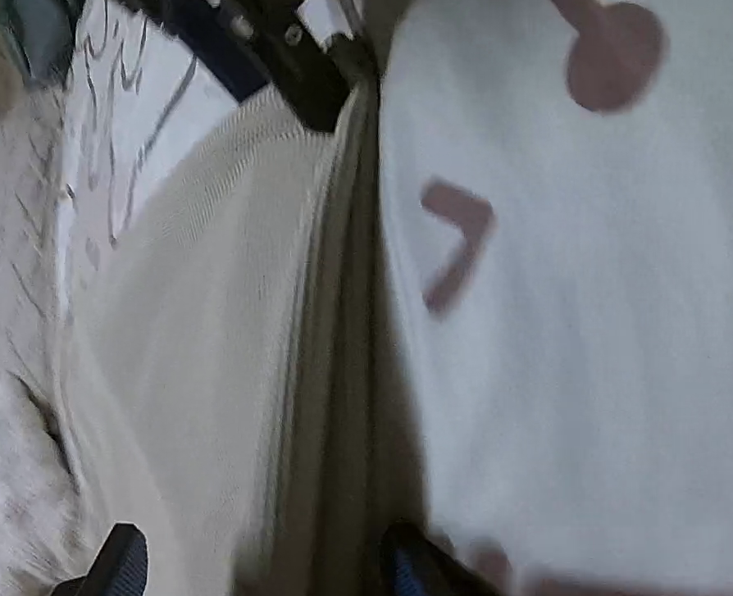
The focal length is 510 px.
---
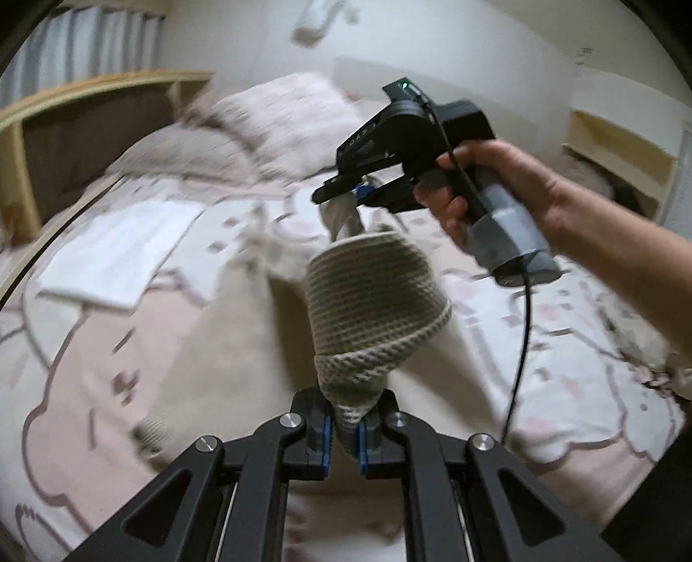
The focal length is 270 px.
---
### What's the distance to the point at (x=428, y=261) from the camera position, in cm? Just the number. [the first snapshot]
10.7

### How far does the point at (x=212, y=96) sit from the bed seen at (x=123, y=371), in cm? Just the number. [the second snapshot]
81.8

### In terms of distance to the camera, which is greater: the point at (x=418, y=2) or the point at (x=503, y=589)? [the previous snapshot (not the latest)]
point at (x=418, y=2)

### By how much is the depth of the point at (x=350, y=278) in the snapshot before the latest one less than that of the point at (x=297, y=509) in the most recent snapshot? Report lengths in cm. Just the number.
2.5

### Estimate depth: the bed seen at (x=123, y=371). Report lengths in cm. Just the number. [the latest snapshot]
18.2

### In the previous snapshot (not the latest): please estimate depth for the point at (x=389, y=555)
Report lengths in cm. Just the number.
9.7

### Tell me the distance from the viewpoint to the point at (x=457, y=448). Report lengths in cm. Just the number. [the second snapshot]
6.6

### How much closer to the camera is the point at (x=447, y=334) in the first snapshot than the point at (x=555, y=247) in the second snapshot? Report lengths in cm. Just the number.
3.2

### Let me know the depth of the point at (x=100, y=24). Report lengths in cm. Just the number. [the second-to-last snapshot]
51.0

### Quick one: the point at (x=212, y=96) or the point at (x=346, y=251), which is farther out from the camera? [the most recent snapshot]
point at (x=212, y=96)

